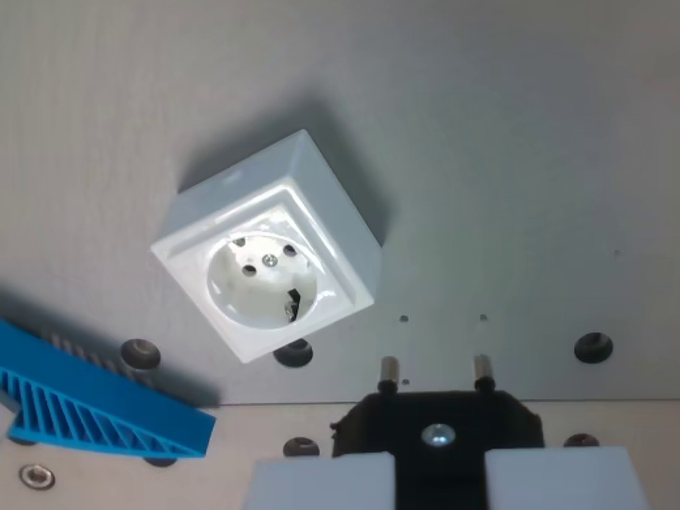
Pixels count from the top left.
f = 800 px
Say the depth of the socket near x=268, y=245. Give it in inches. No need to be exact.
12 inches.

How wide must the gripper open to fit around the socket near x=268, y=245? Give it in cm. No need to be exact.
7 centimeters.

